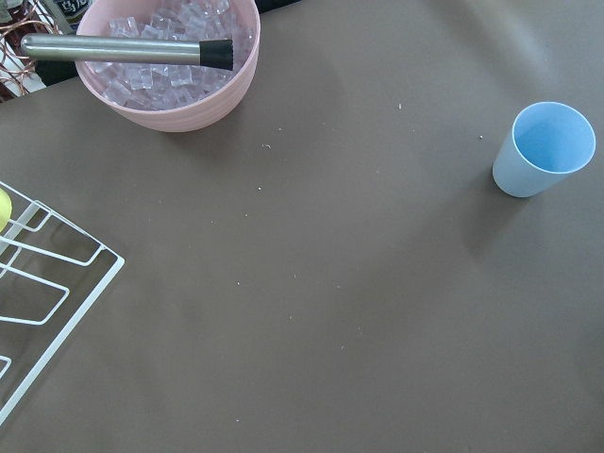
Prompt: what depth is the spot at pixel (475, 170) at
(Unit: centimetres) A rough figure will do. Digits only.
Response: 50

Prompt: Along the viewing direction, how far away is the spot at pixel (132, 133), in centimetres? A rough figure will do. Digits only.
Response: 53

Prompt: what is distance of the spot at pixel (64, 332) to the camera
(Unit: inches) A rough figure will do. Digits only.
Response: 18

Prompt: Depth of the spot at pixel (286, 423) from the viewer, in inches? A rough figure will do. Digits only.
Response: 16

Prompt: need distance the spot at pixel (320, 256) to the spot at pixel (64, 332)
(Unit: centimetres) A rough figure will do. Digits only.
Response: 28

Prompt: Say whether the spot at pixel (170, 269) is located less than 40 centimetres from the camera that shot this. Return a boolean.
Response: false

